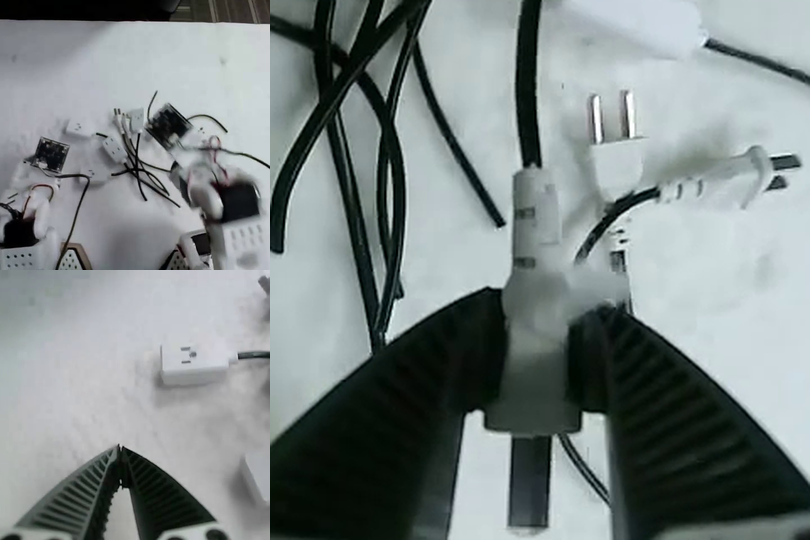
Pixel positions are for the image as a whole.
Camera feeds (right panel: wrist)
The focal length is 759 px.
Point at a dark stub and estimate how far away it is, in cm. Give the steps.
Position in the image: (525, 486)
Edge pixels: (528, 529), (531, 437)
Size in the image = sqrt((531 - 528)**2 + (529 - 437)**2) = 92 px
True size ~ 1.6 cm
Distance from the camera = focal length * true size / size in the image = 759 * 1.6 / 92 = 13.2 cm
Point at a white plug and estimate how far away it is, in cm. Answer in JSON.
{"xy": [535, 319], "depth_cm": 13.2}
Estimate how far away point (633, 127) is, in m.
0.260
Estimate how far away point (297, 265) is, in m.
0.235
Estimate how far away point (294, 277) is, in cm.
23.4
